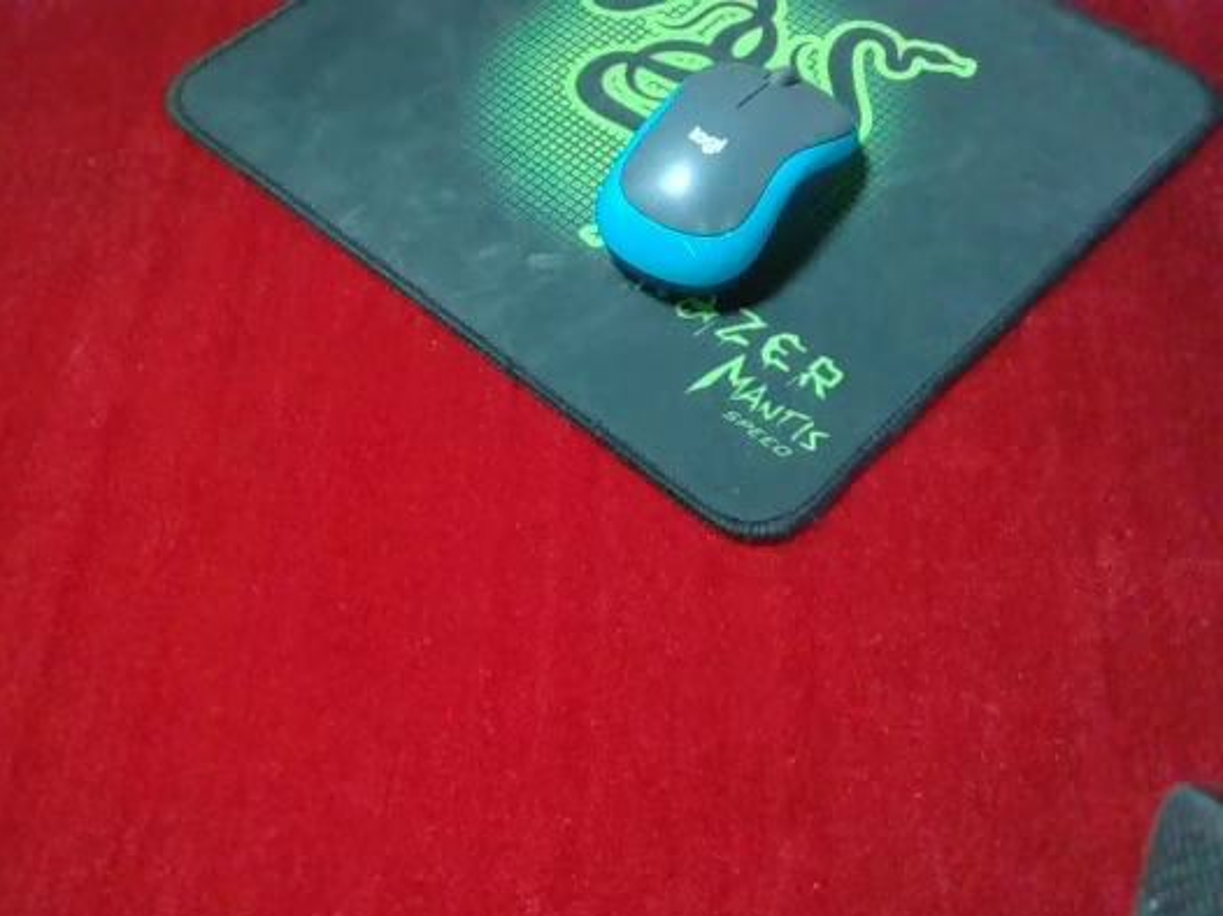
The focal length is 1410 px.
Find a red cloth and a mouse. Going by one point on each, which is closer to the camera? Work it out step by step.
Red cloth: pixel (368, 761), depth: about 36.9 cm
Mouse: pixel (698, 191), depth: about 41.9 cm
Comparison: 36.9 < 41.9
Closer: red cloth
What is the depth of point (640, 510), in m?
0.405
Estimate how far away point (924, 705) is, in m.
0.370
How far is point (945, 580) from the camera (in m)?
0.389
